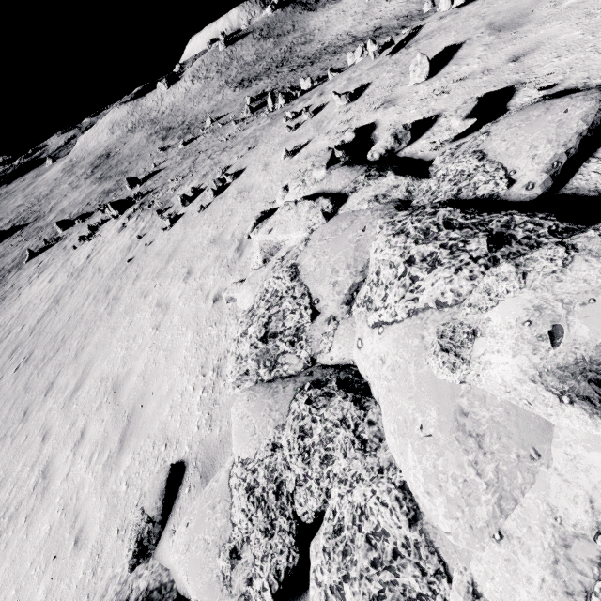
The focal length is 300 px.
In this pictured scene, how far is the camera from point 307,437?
261cm

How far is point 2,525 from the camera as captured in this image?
6.16 meters

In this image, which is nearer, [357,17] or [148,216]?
[148,216]

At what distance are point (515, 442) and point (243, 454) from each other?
7.72ft

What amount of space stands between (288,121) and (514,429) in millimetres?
12448

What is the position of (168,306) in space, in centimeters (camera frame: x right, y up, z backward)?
(-318, -15, -725)

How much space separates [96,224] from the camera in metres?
27.2

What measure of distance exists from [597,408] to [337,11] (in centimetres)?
9516

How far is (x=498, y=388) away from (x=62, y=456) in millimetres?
8168

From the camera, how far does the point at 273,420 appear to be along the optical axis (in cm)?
296

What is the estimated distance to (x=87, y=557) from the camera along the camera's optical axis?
13.6 ft

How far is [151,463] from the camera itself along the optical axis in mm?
4344

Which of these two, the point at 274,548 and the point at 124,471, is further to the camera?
the point at 124,471

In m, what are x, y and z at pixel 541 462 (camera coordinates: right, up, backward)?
(1.25, -0.84, -1.56)

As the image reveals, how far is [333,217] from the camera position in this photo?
164 inches

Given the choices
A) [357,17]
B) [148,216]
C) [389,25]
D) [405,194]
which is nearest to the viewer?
[405,194]

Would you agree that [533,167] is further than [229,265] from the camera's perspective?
No

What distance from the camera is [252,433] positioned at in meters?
3.05

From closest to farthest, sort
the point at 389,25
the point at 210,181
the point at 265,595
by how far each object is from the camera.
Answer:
the point at 265,595 → the point at 210,181 → the point at 389,25

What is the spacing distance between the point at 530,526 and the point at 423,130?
197 inches

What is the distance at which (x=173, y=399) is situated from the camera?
4.90 metres

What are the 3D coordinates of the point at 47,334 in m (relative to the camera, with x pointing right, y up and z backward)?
(-11.08, -1.50, -13.16)

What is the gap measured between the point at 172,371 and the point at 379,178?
4664 mm
